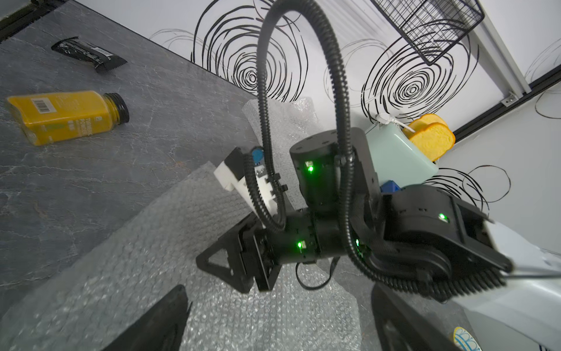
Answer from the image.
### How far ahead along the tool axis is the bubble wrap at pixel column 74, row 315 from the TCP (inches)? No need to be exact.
About 2 in

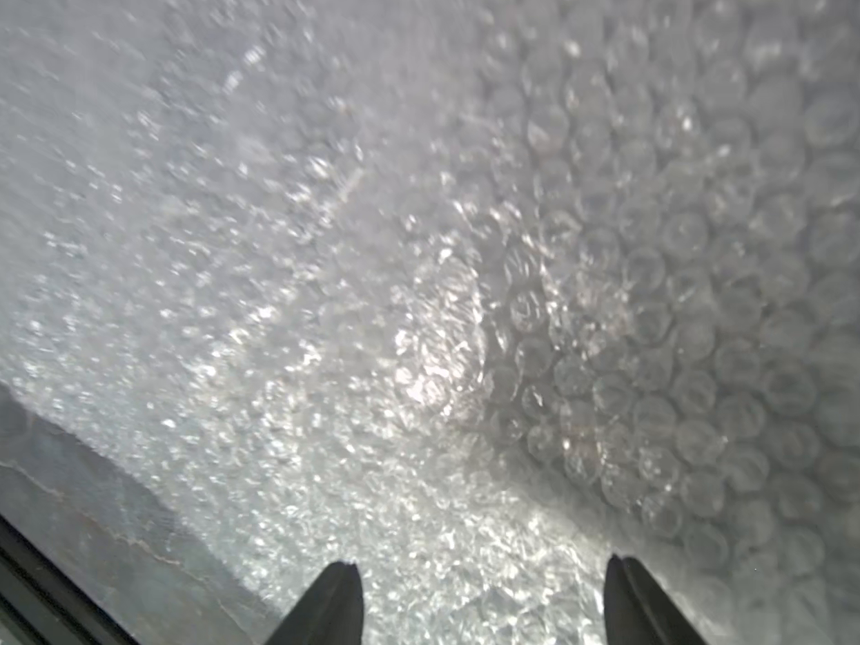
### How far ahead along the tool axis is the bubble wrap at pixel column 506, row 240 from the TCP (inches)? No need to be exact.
About 2 in

